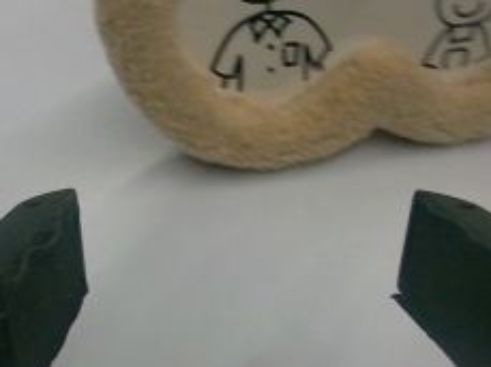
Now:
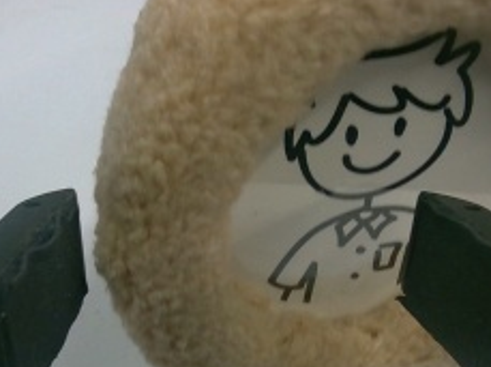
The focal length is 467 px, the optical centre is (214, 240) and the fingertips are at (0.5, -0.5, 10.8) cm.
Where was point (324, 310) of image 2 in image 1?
[255, 97]
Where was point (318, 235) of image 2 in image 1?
[237, 32]
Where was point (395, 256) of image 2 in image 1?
[297, 55]
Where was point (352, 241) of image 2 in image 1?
[263, 39]
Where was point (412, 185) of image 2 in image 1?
out of view
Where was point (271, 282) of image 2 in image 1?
[212, 70]
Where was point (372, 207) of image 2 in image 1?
[272, 10]
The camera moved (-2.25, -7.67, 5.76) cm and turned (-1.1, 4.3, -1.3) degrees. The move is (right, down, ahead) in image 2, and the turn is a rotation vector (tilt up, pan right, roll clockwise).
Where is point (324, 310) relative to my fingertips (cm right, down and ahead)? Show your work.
In image 1: (255, 97)
Lens distortion: small
Without the rotation = (255, 97) rotated by (1.1, -4.3, 1.3) degrees = (223, 88)
Shift in y = 88 - 310 = -222 px
Pixels from centre = 88 - 240 = -152 px
Depth = (focal length * move down - pixels from centre * move ahead) / shift = (467 * (-7.67) - (-152) * 5.76) / (-222) = (-3581.89 - (-875.52)) / (-222) = -2706.37 / (-222) = 12.2 cm
Right of the camera = (x - centre x) * depth / focal length = (324 - 214) * 12.2 / 467 = 2.9 cm
Down from the camera = (y - centre y) * depth / focal length = (310 - 240) * 12.2 / 467 = 1.8 cm
Offset = (right, down, depth) - fingertips = (2.9, 1.8, 12.2) - (0.5, -0.5, 10.8) = (2.4, 2.3, 1.4) cm
Between the fingers? no
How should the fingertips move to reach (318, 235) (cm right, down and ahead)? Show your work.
In image 1: (237, 32)
Lens distortion: small
Without the rotation = (237, 32) rotated by (1.1, -4.3, 1.3) degrees = (207, 22)
Shift in y = 22 - 235 = -213 px
Pixels from centre = 22 - 240 = -218 px
Depth = (focal length * move down - pixels from centre * move ahead) / shift = (467 * (-7.67) - (-218) * 5.76) / (-213) = (-3581.89 - (-1255.68)) / (-213) = -2326.21 / (-213) = 10.9 cm
Right of the camera = (x - centre x) * depth / focal length = (318 - 214) * 10.9 / 467 = 2.4 cm
Down from the camera = (y - centre y) * depth / focal length = (235 - 240) * 10.9 / 467 = -0.1 cm
Offset = (right, down, depth) - fingertips = (2.4, -0.1, 10.9) - (0.5, -0.5, 10.8) = (1.9, 0.4, 0.1) cm
Between the fingers? yes
